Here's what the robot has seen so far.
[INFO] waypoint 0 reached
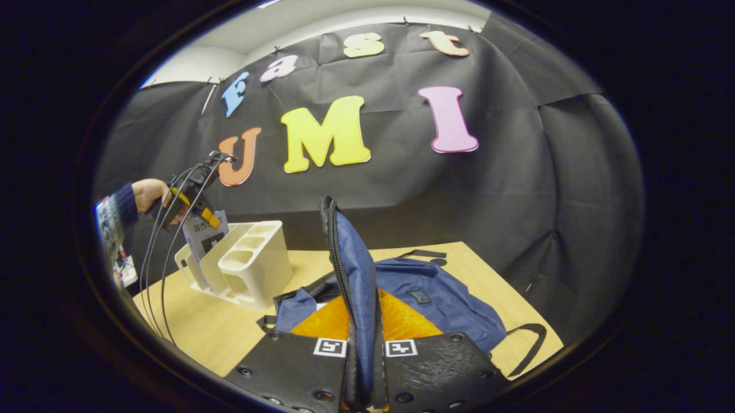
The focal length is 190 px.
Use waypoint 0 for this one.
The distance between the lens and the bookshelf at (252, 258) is 12 inches.
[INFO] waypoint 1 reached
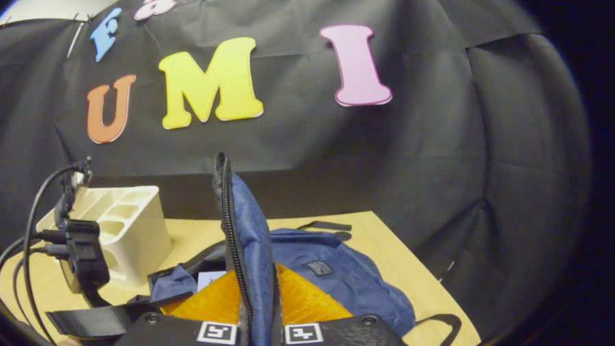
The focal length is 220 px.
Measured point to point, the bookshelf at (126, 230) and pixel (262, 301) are 13 inches apart.
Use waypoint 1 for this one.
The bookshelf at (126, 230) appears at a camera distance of 11 inches.
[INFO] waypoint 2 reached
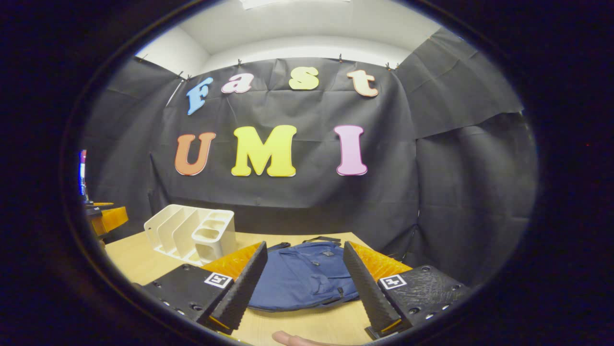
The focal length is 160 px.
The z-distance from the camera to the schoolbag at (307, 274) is 15 inches.
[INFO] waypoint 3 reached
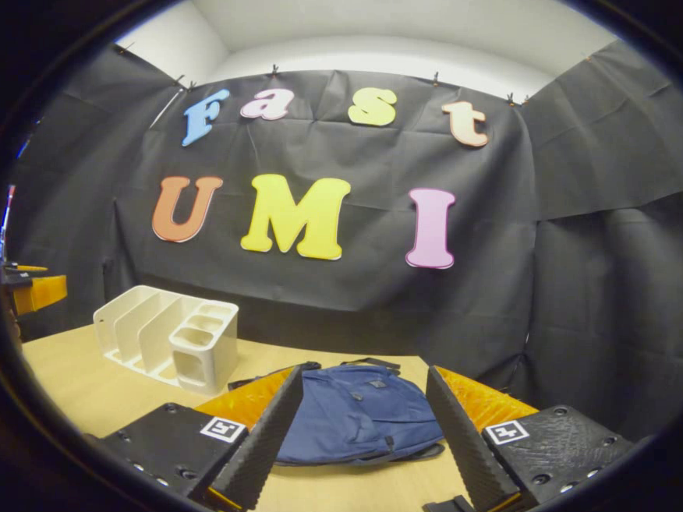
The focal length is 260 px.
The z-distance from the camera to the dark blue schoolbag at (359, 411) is 15 inches.
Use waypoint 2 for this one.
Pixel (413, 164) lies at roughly 28 inches from the camera.
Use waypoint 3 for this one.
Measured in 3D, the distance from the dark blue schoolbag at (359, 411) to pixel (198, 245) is 31 inches.
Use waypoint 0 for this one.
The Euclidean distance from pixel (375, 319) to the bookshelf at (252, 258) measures 12 inches.
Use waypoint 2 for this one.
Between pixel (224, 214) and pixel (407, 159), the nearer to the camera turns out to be pixel (224, 214).
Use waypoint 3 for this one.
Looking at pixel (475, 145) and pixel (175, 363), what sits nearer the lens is pixel (175, 363).
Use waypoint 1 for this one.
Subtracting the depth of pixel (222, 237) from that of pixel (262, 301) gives -18 inches.
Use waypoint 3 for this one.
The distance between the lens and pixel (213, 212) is 33 inches.
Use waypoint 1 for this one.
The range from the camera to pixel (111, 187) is 24 inches.
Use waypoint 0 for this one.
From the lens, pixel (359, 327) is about 3 inches away.
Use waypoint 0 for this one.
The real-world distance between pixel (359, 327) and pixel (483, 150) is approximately 26 inches.
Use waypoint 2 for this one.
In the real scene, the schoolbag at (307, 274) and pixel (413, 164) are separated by 31 inches, point to point.
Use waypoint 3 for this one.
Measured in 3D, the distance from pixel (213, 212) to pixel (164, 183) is 15 inches.
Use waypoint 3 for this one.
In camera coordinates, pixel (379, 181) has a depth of 33 inches.
